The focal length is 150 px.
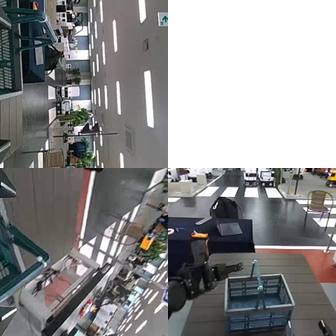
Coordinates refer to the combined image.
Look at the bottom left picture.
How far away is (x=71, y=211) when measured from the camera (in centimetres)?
71.5

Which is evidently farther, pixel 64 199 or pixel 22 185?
pixel 64 199

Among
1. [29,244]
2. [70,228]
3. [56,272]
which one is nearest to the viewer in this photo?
[29,244]

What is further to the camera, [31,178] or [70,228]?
[70,228]

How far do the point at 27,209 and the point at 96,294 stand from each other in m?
1.722

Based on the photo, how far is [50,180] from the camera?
0.539 m

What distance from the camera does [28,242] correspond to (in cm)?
27.7

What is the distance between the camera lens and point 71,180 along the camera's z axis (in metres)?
0.620

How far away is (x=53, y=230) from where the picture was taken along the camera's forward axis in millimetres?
679

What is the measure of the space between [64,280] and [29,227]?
2.025m

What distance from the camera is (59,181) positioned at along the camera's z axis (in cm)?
57.3

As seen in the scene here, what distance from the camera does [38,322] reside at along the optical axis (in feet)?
5.154

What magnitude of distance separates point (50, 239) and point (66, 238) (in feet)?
0.410

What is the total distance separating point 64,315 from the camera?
1.445 m

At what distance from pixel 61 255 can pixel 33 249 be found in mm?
578

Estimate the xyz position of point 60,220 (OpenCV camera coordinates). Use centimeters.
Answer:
(-10.4, -14.0, 68.6)

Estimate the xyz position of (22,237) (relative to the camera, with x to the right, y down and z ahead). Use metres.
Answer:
(-0.114, -0.028, 0.285)

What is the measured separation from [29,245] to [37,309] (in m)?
1.366

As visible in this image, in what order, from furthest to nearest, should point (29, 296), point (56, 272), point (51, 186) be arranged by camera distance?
1. point (56, 272)
2. point (29, 296)
3. point (51, 186)

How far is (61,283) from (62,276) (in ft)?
0.412

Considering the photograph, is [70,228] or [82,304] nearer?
[70,228]

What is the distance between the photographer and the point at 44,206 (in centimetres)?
57.3

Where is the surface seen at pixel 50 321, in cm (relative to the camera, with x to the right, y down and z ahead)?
(-32.6, 66.6, 146.1)
